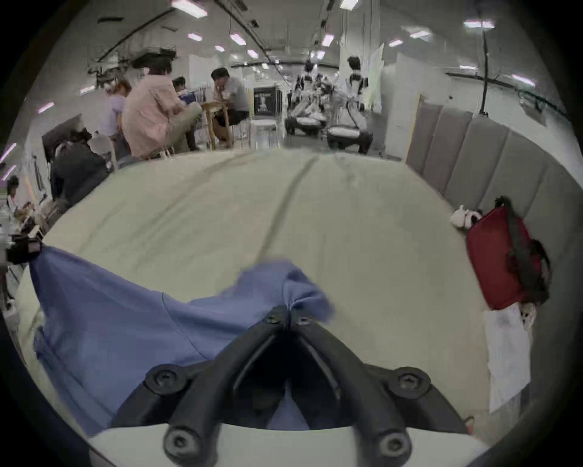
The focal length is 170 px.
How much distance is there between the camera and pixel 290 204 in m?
0.367

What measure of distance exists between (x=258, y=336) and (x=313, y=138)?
133.61 inches

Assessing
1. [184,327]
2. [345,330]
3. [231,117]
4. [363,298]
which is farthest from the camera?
[231,117]

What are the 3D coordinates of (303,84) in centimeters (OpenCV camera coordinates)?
(22.0, -267.8, 233.8)

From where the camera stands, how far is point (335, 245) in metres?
0.284

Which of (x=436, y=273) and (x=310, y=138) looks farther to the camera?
(x=310, y=138)

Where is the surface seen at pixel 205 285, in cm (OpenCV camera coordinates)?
(-12.1, 7.3, 21.8)

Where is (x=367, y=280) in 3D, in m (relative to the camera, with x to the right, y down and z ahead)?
(0.112, 0.069, 0.235)

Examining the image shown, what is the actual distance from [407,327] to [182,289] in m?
0.318

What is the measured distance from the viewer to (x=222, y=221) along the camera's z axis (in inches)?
12.52

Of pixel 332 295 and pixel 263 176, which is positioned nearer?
pixel 332 295

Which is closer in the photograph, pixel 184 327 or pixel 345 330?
pixel 184 327

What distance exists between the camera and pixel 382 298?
21.2 cm

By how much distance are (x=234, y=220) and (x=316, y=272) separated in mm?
186

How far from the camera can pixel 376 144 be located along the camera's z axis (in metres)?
2.483

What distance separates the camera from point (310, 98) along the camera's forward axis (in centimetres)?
255.8

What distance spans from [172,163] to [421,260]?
89.8cm

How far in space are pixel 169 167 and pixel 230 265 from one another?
60.8 cm

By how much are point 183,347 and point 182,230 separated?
228 millimetres

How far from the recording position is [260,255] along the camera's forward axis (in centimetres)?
26.4

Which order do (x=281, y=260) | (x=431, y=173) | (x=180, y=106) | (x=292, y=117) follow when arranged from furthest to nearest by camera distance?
(x=292, y=117) → (x=180, y=106) → (x=431, y=173) → (x=281, y=260)

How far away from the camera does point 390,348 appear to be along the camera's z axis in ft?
0.525

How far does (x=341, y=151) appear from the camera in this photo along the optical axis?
234.1 centimetres
